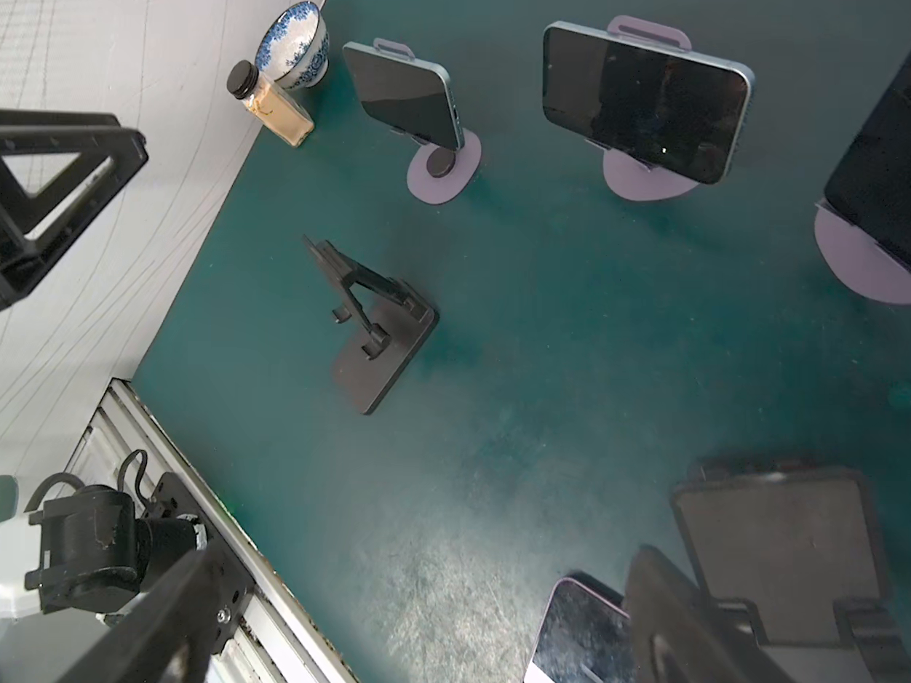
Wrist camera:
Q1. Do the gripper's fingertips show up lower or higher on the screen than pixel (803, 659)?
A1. higher

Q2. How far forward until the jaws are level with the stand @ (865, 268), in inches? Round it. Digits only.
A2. 8

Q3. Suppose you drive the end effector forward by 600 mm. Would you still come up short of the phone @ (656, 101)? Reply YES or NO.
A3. NO

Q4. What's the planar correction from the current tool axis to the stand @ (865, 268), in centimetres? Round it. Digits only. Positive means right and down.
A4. (27, 3)

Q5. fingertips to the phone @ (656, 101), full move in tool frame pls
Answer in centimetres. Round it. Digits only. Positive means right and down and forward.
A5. (15, -5, 27)

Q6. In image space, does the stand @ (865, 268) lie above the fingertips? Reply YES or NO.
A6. YES

